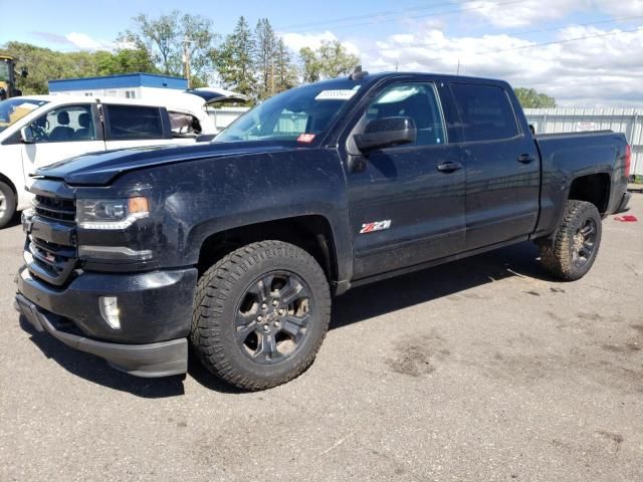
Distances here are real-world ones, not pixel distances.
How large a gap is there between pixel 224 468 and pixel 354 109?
2293 mm

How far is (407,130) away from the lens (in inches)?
133

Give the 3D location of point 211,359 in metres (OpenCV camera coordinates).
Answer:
(-0.60, 0.64, 2.92)

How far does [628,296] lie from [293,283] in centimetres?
370

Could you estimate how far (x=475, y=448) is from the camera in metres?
2.67

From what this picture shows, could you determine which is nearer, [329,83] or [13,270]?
[329,83]

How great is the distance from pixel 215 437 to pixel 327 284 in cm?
109

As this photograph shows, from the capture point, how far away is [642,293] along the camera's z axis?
5273 mm

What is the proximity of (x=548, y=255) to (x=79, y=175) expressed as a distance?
14.3ft

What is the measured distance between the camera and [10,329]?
4000mm

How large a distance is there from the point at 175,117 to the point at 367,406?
7.82m

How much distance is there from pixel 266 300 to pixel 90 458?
1.17 metres

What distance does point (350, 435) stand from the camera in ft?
9.09

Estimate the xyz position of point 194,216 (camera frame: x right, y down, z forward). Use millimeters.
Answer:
(-640, -124, 2717)

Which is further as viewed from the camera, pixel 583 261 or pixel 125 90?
pixel 125 90

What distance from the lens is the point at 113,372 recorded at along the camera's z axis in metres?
3.40

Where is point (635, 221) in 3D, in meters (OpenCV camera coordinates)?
(5.34, -0.33, 9.18)

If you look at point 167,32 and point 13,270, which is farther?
point 167,32

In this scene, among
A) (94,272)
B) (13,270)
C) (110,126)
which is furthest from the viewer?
(110,126)

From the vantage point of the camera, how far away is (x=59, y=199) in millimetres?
2865

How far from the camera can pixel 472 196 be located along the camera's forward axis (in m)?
4.16

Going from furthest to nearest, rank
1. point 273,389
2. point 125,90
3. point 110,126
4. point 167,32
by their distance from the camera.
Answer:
1. point 167,32
2. point 125,90
3. point 110,126
4. point 273,389

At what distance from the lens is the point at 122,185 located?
2.63 m
